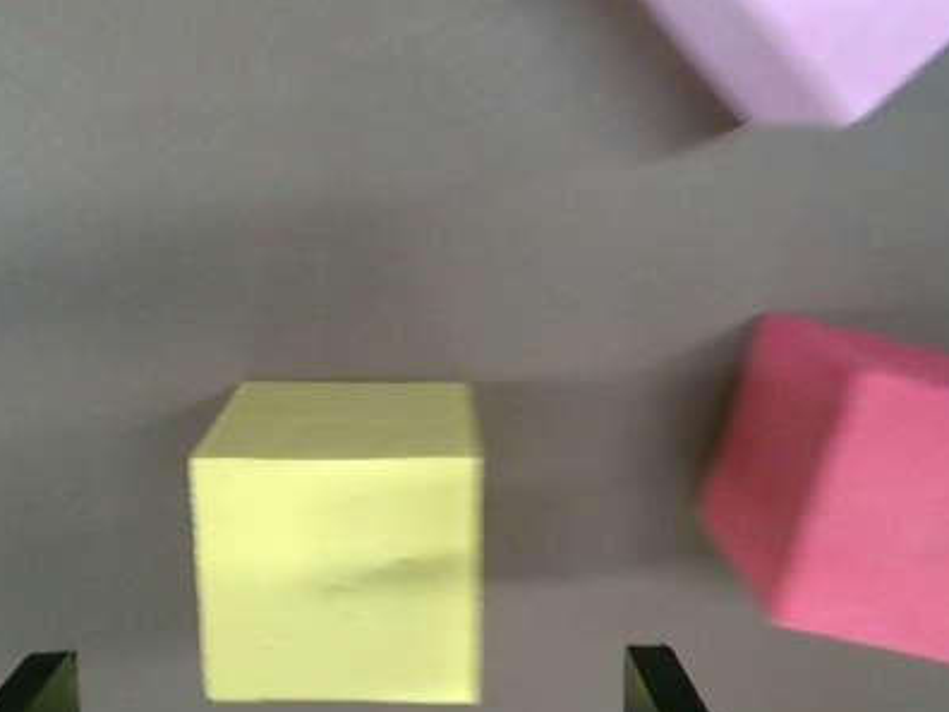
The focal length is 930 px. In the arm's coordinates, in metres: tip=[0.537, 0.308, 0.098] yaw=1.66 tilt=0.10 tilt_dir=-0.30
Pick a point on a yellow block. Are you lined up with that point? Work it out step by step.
Yellow block: at (336, 490)
Spot straight below the gripper: (369, 561)
Gap right in the image ≈ -0.007 m
Gap up in the image ≈ 0.017 m
Image right, in the arm's axes = (cos(yaw), sin(yaw)) = (cos(1.66), sin(1.66)) = (-0.089, 0.996)
Image up, in the arm's axes = (-sin(yaw), cos(yaw)) = (-0.996, -0.089)
Move = gap right × image right + gap up × image up = -0.007 × (-0.089, 0.996) + 0.017 × (-0.996, -0.089) = (-0.016, -0.008) m
New position = tip + move = (0.537, 0.308) + (-0.016, -0.008) = (0.521, 0.300) m
Length of the move = √((-0.016)² + (-0.008)²) = 0.018 m
Lined up (within 0.02 m)? 0.018 < 0.02, so yes
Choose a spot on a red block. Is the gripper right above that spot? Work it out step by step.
Red block: at (904, 502)
Spot straight below the gripper: (369, 561)
Gap right in the image ≈ 0.117 m
Gap up in the image ≈ 0.012 m
Image right, in the arm's axes = (cos(yaw), sin(yaw)) = (cos(1.66), sin(1.66)) = (-0.089, 0.996)
Image up, in the arm's axes = (-sin(yaw), cos(yaw)) = (-0.996, -0.089)
Move = gap right × image right + gap up × image up = 0.117 × (-0.089, 0.996) + 0.012 × (-0.996, -0.089) = (-0.022, 0.115) m
New position = tip + move = (0.537, 0.308) + (-0.022, 0.115) = (0.515, 0.423) m
Length of the move = √((-0.022)² + 0.115²) = 0.117 m
Lined up (within 0.02 m)? 0.117 ≥ 0.02, so no
